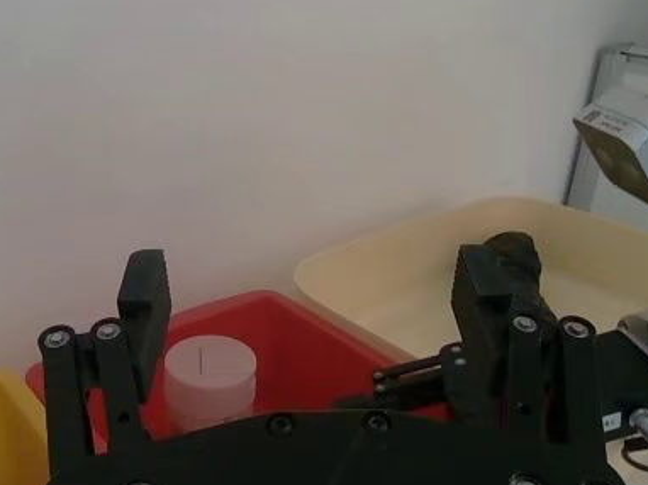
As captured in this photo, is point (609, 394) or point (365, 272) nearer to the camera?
point (609, 394)

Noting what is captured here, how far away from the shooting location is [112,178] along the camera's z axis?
1.367 ft

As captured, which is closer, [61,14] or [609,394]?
[609,394]

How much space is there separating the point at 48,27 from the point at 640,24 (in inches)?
36.09

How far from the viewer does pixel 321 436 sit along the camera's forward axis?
0.124 m

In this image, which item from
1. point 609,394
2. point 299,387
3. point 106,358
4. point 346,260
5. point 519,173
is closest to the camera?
point 106,358

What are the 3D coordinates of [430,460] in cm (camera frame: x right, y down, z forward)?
(1.8, 3.8, 11.9)

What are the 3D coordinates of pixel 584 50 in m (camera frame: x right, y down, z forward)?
(0.343, -0.255, 0.887)

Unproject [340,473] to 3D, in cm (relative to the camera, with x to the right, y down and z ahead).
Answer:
(0.3, 4.0, 11.7)

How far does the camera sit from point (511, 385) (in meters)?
0.146

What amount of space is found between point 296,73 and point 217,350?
232 millimetres

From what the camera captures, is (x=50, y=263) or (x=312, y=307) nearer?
(x=50, y=263)

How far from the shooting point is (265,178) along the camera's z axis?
0.526 m

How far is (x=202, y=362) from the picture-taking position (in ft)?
1.263

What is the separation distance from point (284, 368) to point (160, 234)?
0.136 m

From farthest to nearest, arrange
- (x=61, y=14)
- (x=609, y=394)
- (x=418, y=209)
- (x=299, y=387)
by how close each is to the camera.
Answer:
1. (x=418, y=209)
2. (x=299, y=387)
3. (x=61, y=14)
4. (x=609, y=394)

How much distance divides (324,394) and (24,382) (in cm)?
19.9

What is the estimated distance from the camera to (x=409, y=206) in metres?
0.700

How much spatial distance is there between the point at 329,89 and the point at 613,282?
0.355 metres

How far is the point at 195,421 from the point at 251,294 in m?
0.147

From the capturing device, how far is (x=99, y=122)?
1.303ft

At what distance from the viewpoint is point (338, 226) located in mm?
619

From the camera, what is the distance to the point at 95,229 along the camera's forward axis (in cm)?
41.7
